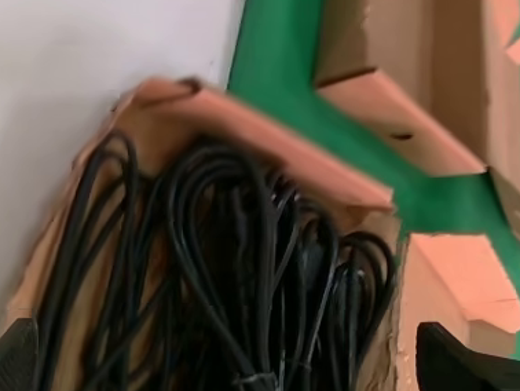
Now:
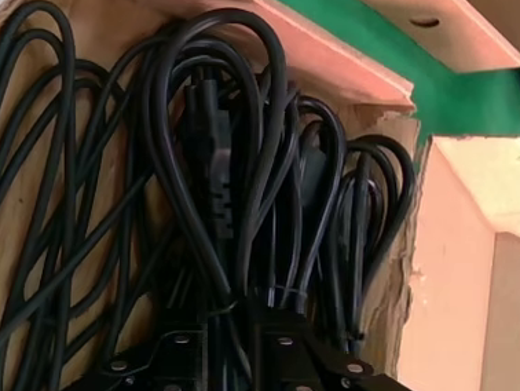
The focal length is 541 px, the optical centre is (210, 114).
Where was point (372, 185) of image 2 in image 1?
[361, 275]
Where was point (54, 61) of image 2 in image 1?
[119, 174]
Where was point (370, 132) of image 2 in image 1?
[359, 229]
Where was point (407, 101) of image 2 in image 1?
[389, 204]
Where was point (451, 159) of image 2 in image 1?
[427, 253]
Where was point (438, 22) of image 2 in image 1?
[412, 136]
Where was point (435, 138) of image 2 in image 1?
[412, 235]
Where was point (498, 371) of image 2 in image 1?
out of view
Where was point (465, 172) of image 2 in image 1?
[440, 264]
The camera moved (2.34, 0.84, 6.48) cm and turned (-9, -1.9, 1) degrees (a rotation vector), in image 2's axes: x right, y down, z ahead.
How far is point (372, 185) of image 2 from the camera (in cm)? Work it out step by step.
Same point in image 1: (361, 275)
Lens distortion: small
Without the rotation = (361, 275) rotated by (9, 1.9, -1) degrees = (377, 184)
Parallax in x = 377 - 372 = 5 px, too small to triangulate
Estimated depth: about 28.9 cm
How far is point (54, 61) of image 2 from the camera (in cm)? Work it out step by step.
Same point in image 1: (119, 174)
Lens distortion: small
Without the rotation = (119, 174) rotated by (9, 1.9, -1) degrees = (138, 90)
Parallax in x = 138 - 54 = 84 px
Pixels from centre = 138 - 210 = -72 px
Depth = (focal length * move right - pixels from centre * move ahead) / parallax = (541 * 2.34 - (-72) * 6.48) / 84 = (1265.94 - (-466.56)) / 84 = 1732.5 / 84 = 20.6 cm
